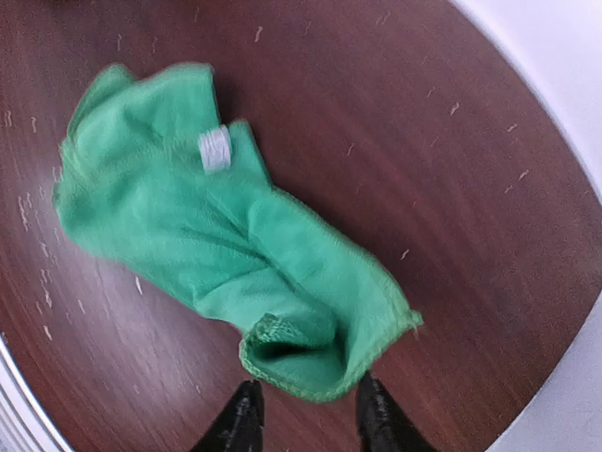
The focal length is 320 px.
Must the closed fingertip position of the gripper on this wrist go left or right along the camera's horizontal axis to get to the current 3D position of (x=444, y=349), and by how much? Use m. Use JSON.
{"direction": "right", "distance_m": 0.133}

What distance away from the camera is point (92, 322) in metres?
0.24

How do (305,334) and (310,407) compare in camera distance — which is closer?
(305,334)

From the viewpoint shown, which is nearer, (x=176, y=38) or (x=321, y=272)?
(x=321, y=272)

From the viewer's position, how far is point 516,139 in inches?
13.02

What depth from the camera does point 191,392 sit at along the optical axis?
24.0 cm

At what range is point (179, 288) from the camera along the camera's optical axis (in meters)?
0.24

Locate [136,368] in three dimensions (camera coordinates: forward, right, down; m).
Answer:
(0.237, -0.150, 0.129)

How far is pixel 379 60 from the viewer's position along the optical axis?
323mm

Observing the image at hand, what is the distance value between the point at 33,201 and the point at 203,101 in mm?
214

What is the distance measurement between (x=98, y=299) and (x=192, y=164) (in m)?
0.15

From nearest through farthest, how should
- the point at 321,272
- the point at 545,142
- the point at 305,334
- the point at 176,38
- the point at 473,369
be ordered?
1. the point at 305,334
2. the point at 321,272
3. the point at 473,369
4. the point at 176,38
5. the point at 545,142

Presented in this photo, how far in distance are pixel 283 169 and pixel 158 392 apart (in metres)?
0.23

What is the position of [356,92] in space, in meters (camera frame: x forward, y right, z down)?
(0.311, 0.052, -0.136)

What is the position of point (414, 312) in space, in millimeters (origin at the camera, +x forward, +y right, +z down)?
(254, 92, 75)

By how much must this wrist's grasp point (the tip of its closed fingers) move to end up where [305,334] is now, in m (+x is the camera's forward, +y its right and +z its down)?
(0.119, -0.002, 0.021)

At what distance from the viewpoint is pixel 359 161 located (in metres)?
0.30

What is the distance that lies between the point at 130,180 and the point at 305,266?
0.535 ft

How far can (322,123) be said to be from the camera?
29.9cm

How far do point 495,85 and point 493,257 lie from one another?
0.752ft

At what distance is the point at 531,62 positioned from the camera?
0.33 meters

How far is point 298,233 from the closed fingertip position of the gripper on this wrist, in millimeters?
160

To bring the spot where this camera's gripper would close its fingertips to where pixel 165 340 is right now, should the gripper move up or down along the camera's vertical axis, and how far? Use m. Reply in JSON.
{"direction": "down", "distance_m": 0.046}

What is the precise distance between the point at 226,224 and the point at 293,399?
0.16 meters

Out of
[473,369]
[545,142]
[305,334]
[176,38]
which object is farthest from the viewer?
[545,142]

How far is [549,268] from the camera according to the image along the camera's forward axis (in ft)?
1.00
